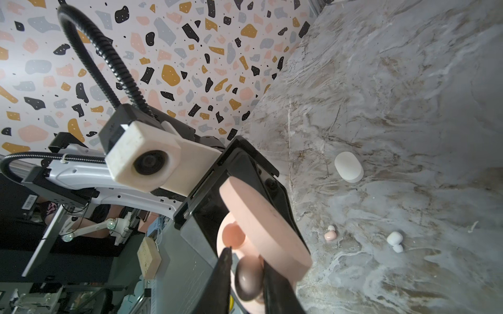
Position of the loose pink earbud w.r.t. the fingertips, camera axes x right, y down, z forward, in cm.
(15.5, 8.8, 23.1)
